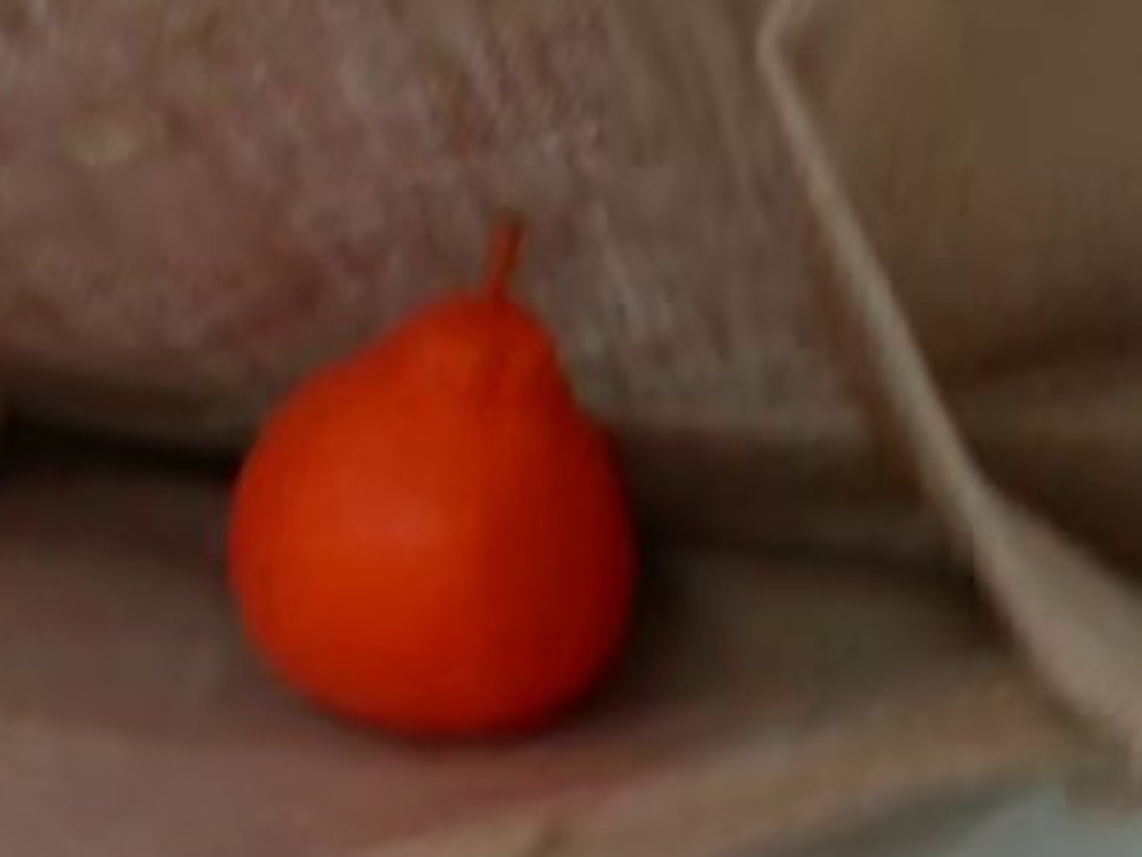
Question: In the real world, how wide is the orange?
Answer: Maybe 2.9 in.

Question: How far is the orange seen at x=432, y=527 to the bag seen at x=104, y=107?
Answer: About 3.6 in, straight-line.

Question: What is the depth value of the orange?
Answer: Estimated at 12.0 in.

